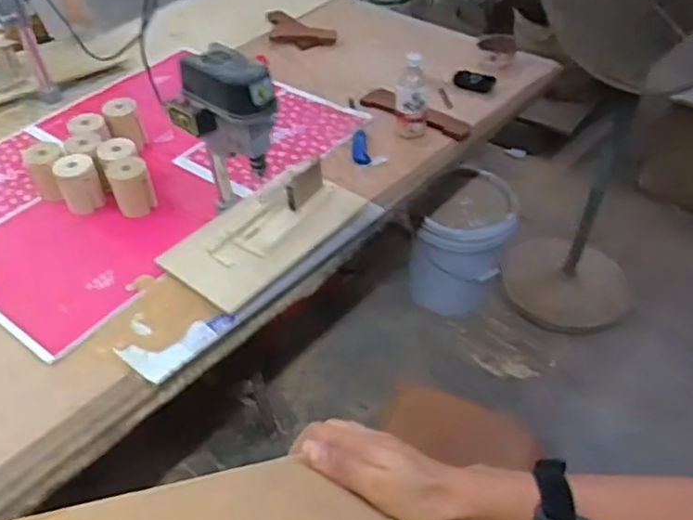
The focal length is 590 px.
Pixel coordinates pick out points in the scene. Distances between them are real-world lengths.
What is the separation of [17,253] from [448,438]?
93.2cm

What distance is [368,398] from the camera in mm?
1638

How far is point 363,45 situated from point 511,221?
0.620 metres

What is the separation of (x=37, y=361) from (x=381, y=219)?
71.2cm

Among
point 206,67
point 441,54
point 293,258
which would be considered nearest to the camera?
point 206,67

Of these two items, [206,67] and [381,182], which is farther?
[381,182]

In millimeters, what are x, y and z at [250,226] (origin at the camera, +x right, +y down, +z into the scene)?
(-186, -63, 1140)

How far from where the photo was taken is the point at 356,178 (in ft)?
4.323

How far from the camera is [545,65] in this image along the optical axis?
1541 millimetres

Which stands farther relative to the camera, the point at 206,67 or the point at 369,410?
the point at 369,410

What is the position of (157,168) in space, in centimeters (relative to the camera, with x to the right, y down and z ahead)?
(-42.5, -20.3, 133.5)

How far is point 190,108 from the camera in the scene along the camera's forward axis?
972 mm

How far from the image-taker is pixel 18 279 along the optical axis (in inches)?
43.05

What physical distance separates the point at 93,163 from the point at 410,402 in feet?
2.693

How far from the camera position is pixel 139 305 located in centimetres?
104.9

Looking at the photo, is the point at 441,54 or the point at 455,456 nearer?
the point at 455,456

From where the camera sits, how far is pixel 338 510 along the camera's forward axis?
38.3cm

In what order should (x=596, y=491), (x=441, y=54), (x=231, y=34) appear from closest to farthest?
(x=596, y=491) → (x=441, y=54) → (x=231, y=34)

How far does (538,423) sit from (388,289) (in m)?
0.587

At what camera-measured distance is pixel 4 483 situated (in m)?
0.814

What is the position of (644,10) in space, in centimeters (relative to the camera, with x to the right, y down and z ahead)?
(59.0, -49.1, 123.7)

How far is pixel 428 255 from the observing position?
66.23 inches

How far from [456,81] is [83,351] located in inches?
43.05
